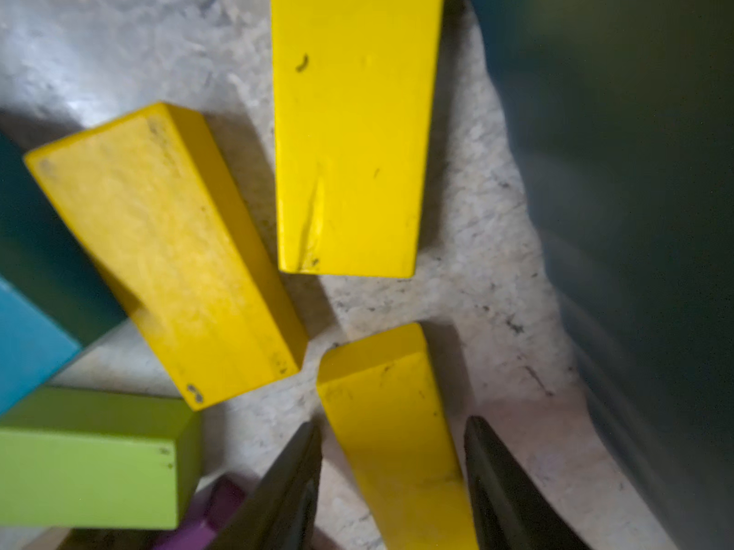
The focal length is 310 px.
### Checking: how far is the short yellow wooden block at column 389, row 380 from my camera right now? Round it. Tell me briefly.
I'd say 8 centimetres.

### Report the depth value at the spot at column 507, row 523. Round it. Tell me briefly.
Roughly 6 centimetres.

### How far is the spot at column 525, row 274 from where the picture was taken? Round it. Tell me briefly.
9 centimetres or so.

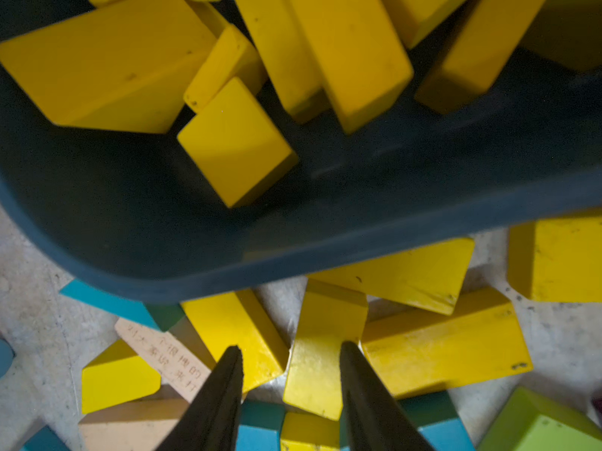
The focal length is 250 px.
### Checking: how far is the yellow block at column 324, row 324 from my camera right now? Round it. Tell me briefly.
I'd say 10 centimetres.

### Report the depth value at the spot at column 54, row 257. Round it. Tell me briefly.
Roughly 6 centimetres.

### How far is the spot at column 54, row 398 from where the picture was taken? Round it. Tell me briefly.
17 centimetres or so.

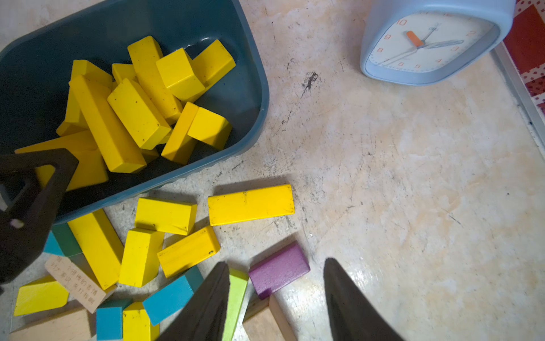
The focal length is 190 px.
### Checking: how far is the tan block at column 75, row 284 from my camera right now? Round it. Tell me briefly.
I'd say 20 centimetres.

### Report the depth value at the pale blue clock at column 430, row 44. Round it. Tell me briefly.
Roughly 17 centimetres.

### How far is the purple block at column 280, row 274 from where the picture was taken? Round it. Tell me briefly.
19 centimetres or so.

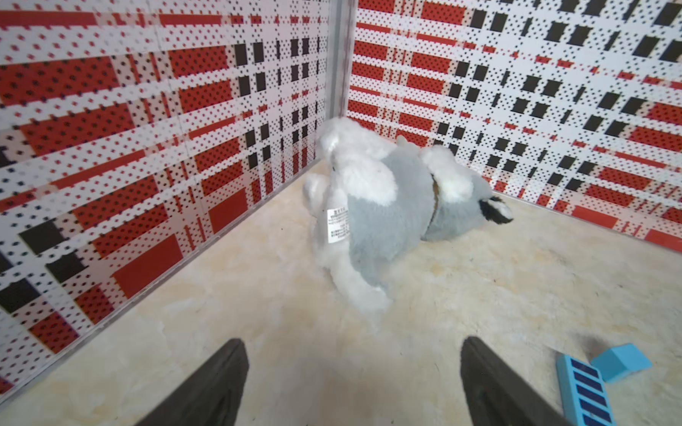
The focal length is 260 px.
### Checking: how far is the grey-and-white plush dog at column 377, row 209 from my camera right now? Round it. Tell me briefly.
I'd say 22 centimetres.

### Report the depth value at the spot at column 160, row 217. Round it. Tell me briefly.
Roughly 29 centimetres.

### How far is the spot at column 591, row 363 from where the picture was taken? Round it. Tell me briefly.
24 centimetres or so.

